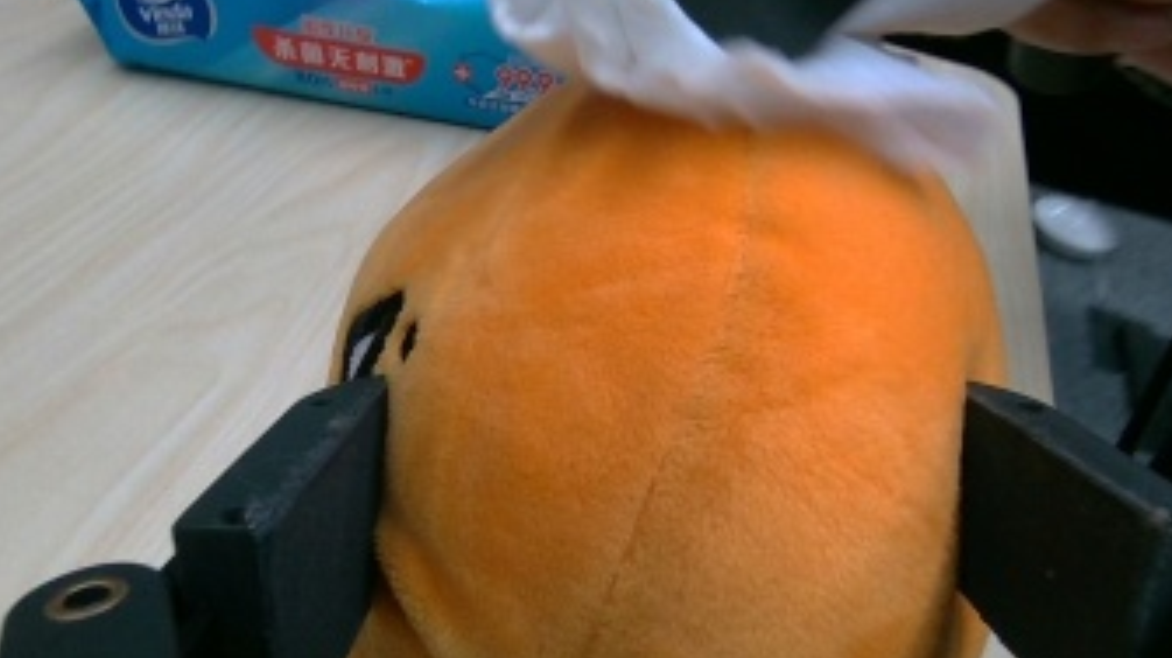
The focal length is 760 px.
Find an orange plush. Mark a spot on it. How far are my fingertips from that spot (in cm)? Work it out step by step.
Where the fingertips would meet: at (663, 415), depth ≈ 11.2 cm
Orange plush: at (673, 313), depth ≈ 7.3 cm
Forward = object depth - fingertip depth = 7.3 - 11.2 = -3.9 cm
Right of the fingertips ≈ -0.3 cm
Down from the fingertips ≈ -1.2 cm
Distance = √(forward² + right² + down²) = √((-3.9)² + (-0.3)² + (-1.2)²) = 4.1 cm
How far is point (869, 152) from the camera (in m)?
0.096
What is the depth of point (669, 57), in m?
0.086
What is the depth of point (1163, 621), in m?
0.065
